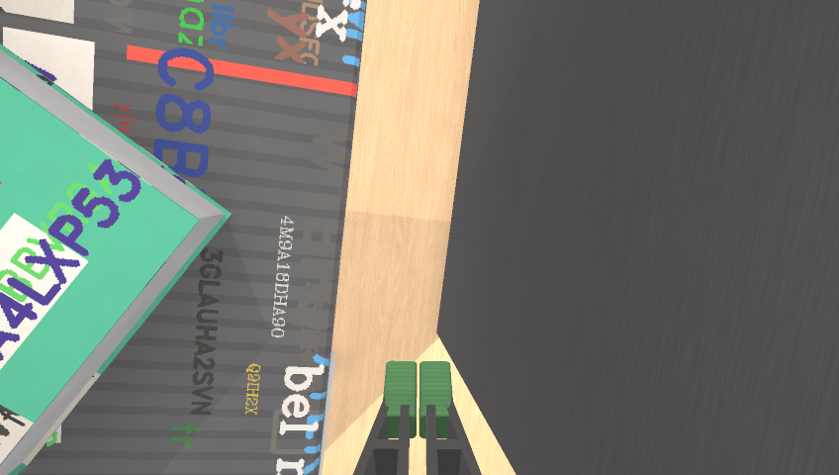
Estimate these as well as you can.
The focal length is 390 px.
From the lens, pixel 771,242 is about 9.3 inches away.
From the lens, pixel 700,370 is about 10.8 inches away.
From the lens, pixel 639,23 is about 14.7 inches away.
